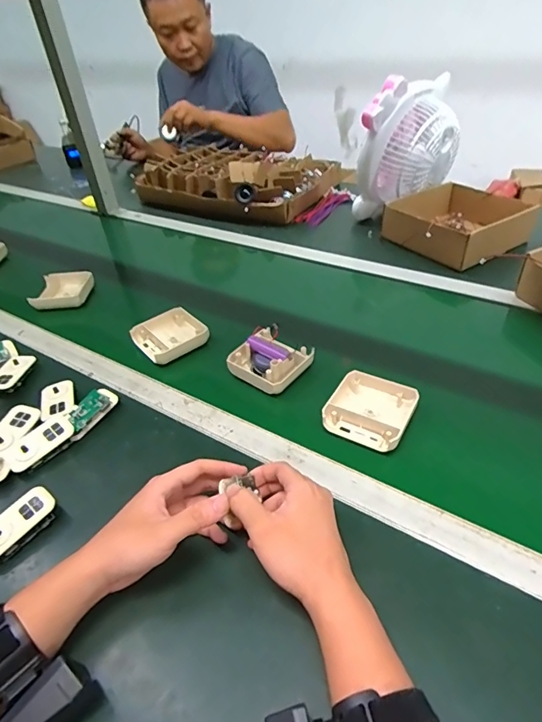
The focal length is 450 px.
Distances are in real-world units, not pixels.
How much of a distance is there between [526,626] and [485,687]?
0.06m

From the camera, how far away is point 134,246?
49.11 inches

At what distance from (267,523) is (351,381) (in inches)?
9.94

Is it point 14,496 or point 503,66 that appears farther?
point 503,66

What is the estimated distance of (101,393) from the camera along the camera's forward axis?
569mm

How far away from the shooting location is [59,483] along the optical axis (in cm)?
49.4

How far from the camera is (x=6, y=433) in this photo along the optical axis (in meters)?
0.54

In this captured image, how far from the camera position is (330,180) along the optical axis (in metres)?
1.11

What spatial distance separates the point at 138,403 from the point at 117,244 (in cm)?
77.8

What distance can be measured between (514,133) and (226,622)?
90.32 inches

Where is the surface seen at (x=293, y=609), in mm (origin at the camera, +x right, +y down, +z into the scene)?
(19, 210, 375)

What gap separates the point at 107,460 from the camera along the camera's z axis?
1.668ft

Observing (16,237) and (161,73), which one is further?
(161,73)

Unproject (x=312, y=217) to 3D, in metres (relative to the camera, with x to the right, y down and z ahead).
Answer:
(0.096, -0.331, 1.026)

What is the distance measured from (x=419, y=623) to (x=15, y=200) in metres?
1.71

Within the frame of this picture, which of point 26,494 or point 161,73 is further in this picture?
point 161,73

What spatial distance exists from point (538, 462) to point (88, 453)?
20.68 inches

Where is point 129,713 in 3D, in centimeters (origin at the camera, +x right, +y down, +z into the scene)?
(-10.6, 26.3, 33.2)

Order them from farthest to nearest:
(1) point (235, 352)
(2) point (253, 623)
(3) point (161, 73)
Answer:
(3) point (161, 73) > (1) point (235, 352) > (2) point (253, 623)

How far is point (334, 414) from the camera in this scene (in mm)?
522

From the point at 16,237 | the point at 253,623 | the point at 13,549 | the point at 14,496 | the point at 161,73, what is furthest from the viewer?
the point at 161,73

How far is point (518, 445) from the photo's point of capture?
0.52 m

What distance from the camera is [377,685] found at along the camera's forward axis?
0.28 m
